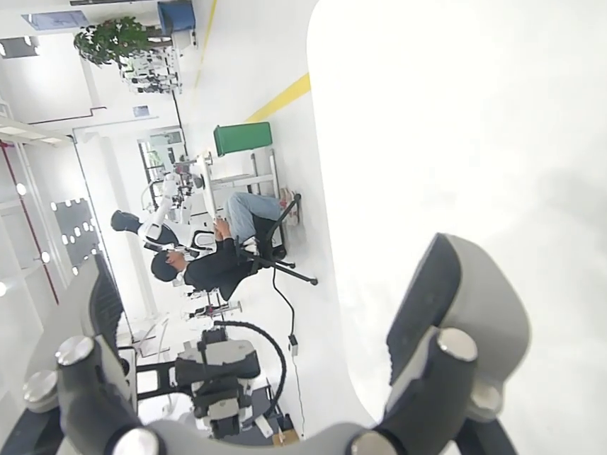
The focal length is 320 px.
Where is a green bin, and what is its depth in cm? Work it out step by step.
Pixel: (245, 136)
Edges: (215, 141), (270, 133)
Span in pixels = √((270 − 215)² + (141 − 133)²) = 56 px
Real span ≈ 47.0 cm
Distance = focal length × real span / span in pixels = 320 × 47.0 / 56 = 268.6 cm
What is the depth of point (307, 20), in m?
1.745
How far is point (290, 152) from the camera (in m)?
2.357
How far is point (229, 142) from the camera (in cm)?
251.1
